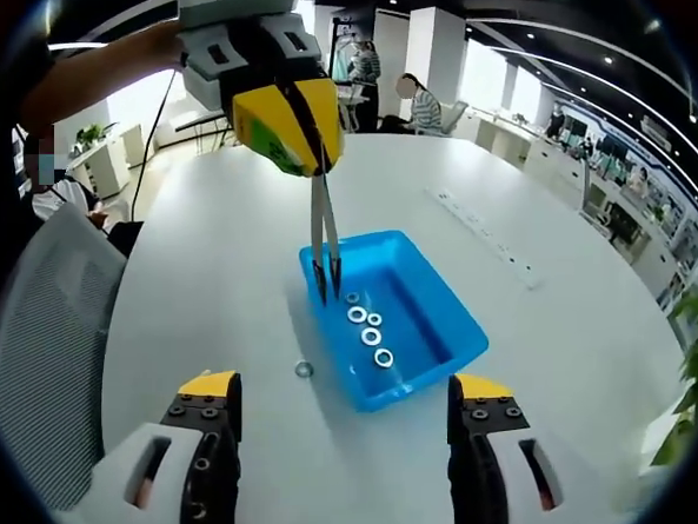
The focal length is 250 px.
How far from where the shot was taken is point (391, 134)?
83.1cm

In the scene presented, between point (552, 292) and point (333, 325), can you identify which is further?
point (552, 292)

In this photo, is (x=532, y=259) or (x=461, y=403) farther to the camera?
(x=532, y=259)

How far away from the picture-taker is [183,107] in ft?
8.811

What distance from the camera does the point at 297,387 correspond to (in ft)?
0.634

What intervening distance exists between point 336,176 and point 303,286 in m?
0.312

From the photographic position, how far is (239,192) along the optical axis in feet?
1.439

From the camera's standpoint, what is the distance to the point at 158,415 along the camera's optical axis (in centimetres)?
14.6

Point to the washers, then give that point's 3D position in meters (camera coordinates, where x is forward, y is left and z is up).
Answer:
(357, 314), at (0.253, -0.009, -0.055)

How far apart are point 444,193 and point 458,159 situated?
0.321 meters

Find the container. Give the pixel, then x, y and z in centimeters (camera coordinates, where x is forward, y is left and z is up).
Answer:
(439, 332), at (23.2, -9.1, -7.1)

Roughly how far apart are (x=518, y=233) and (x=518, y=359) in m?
0.291

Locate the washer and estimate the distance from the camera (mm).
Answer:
(303, 369), 207 mm

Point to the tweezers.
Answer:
[318, 234]

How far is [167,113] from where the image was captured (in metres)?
2.663

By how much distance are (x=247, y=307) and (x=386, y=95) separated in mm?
4386

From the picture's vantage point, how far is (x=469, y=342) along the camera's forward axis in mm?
194

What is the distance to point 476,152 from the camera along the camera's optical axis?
0.824m

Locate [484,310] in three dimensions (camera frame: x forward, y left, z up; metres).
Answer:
(0.268, -0.165, -0.058)

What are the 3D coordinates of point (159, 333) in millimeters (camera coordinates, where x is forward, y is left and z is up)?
(210, 211, -79)
